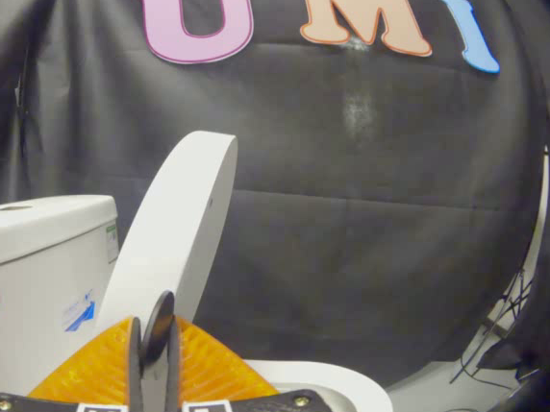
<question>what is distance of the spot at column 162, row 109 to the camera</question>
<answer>68.3 cm</answer>
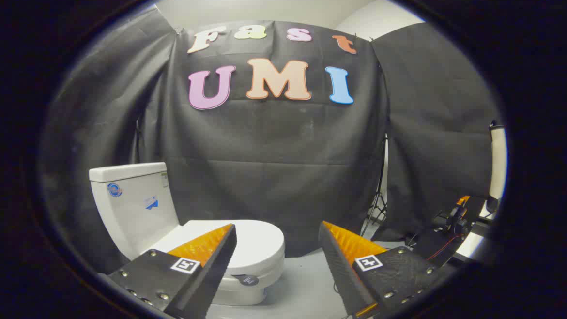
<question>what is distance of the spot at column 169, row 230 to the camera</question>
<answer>44.5 cm</answer>
